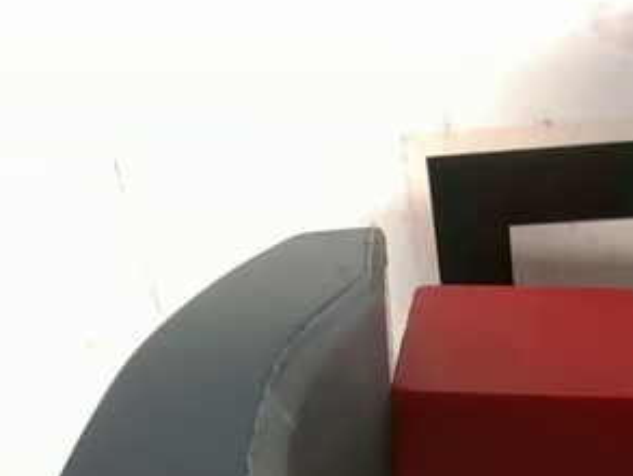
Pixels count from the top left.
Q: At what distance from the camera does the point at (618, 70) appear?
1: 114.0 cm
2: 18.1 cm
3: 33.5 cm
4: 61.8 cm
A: 2: 18.1 cm
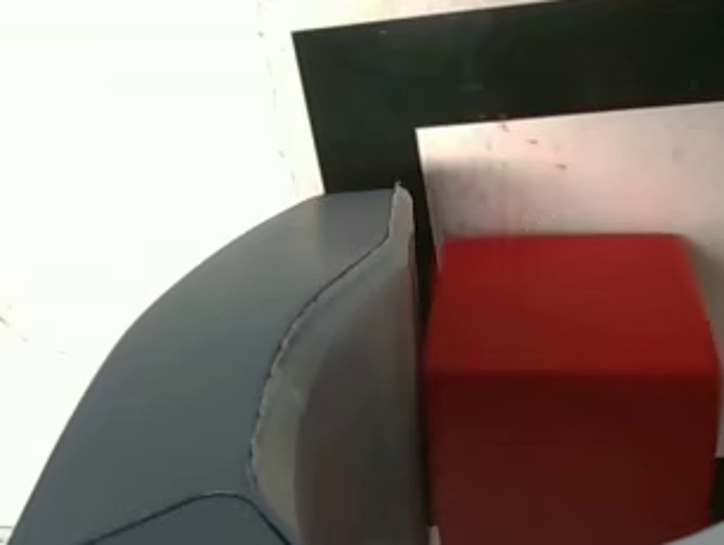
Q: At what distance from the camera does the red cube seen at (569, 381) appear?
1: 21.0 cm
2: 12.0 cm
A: 2: 12.0 cm
